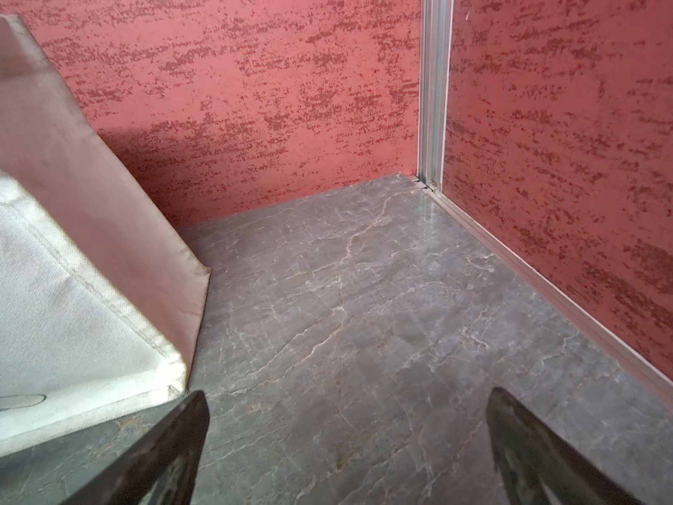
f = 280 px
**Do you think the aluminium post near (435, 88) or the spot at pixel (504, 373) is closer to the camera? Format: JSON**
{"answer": "spot at pixel (504, 373)"}

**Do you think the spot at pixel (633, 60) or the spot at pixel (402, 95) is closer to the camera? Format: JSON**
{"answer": "spot at pixel (633, 60)"}

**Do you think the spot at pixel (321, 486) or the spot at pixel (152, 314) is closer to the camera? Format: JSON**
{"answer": "spot at pixel (321, 486)"}

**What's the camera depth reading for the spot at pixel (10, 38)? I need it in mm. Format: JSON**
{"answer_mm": 187}

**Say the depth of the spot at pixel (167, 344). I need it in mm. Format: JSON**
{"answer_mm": 222}

